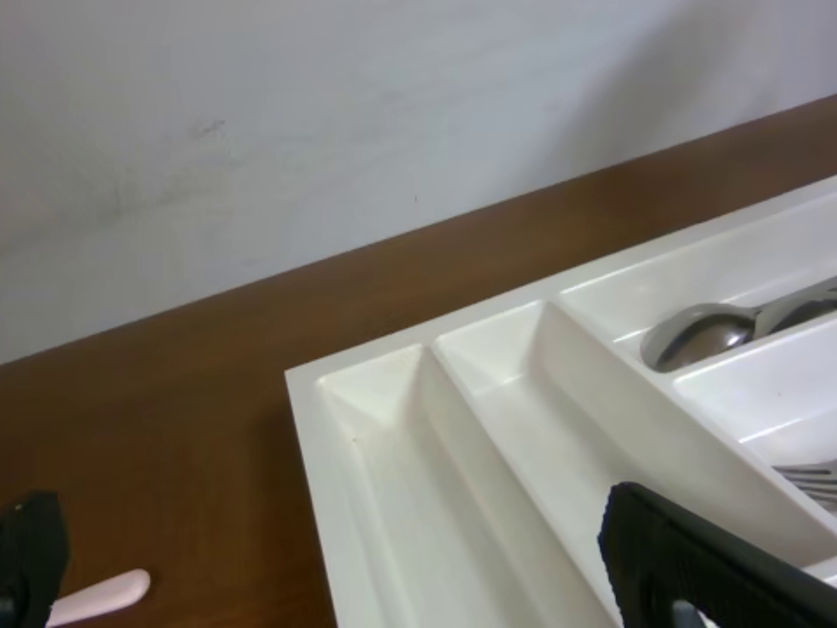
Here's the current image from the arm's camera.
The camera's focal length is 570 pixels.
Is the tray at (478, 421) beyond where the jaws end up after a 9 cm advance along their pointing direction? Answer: Yes.
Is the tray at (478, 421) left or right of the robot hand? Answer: Right.
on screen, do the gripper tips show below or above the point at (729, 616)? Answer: Above.
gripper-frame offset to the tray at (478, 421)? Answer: 7.4 cm to the right, 11.0 cm down, 17.4 cm forward.
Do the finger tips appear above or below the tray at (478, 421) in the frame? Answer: Below.
